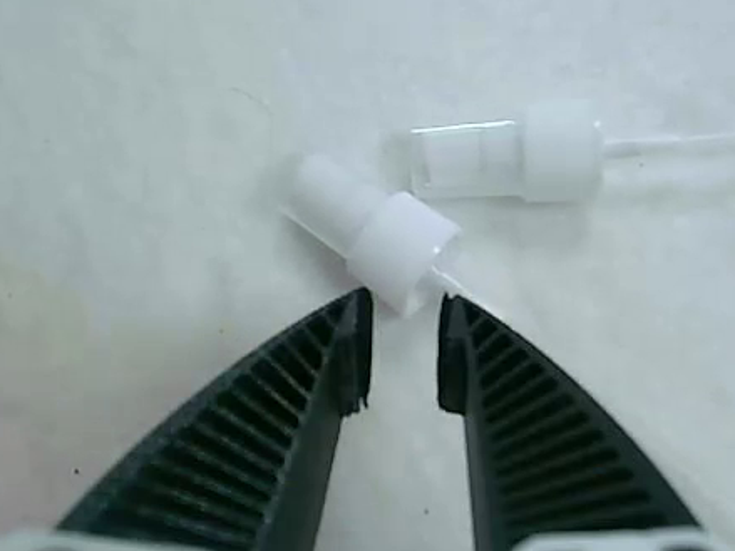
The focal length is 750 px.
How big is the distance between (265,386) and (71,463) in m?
0.089

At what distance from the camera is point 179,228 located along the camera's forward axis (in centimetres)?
19.1

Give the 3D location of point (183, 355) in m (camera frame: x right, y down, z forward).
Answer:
(-0.043, 0.019, 0.182)

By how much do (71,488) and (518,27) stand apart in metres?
0.154

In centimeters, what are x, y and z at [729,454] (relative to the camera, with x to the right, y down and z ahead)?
(7.6, 3.8, 15.7)

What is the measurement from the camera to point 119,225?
193mm

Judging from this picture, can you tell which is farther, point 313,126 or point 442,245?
point 313,126

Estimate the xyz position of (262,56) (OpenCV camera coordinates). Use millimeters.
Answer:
(-28, -58, 199)

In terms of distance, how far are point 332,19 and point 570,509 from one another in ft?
0.490

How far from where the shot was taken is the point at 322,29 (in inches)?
7.82

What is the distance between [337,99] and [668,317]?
97mm

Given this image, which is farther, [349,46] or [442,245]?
[349,46]

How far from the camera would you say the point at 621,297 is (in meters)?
0.168

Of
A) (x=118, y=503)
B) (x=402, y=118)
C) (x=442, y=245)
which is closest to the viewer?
(x=118, y=503)

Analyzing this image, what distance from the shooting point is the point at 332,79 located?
0.194 m

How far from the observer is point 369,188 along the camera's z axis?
0.549 ft

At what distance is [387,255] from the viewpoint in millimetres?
160

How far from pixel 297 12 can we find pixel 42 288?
9.6cm

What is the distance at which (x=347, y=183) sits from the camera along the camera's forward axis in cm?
16.8

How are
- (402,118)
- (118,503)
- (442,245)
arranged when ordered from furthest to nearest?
(402,118)
(442,245)
(118,503)

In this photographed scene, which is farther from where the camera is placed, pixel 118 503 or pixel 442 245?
pixel 442 245

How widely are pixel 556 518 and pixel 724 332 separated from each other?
0.095 metres

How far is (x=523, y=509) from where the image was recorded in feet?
0.297
